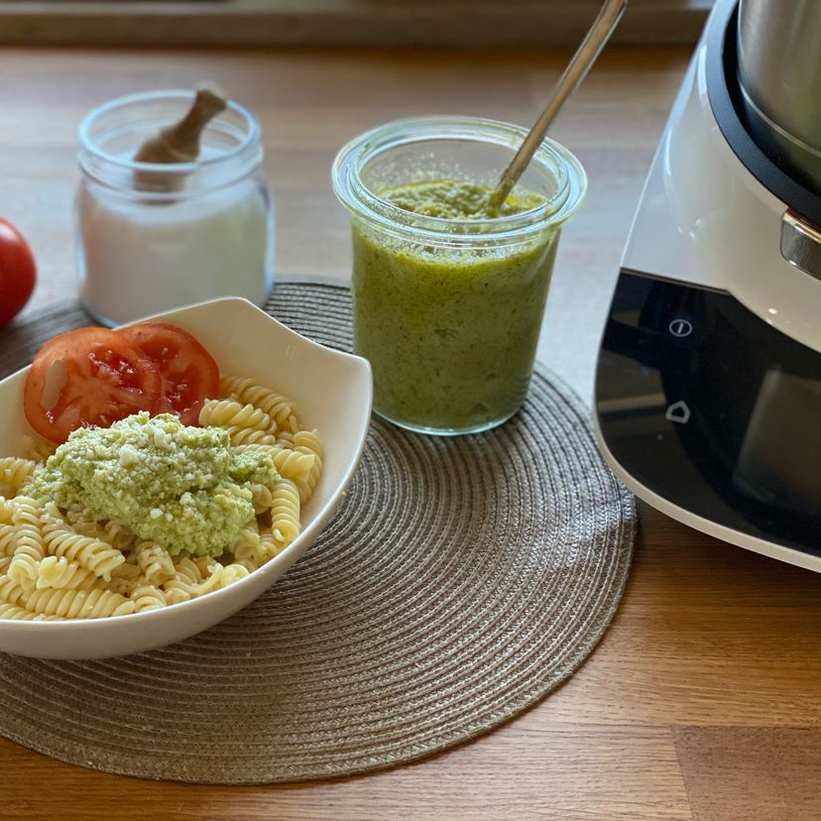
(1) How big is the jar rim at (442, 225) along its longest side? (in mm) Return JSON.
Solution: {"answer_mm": 109}
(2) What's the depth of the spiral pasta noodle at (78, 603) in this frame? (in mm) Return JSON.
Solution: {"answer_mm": 587}
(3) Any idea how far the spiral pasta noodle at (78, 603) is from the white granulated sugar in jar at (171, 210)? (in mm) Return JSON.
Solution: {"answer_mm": 238}
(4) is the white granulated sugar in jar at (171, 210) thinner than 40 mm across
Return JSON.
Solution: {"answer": false}
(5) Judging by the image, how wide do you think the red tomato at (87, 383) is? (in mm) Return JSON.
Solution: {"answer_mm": 55}
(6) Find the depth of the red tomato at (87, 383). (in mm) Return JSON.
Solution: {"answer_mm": 660}
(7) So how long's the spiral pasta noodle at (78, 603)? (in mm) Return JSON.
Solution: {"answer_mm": 41}
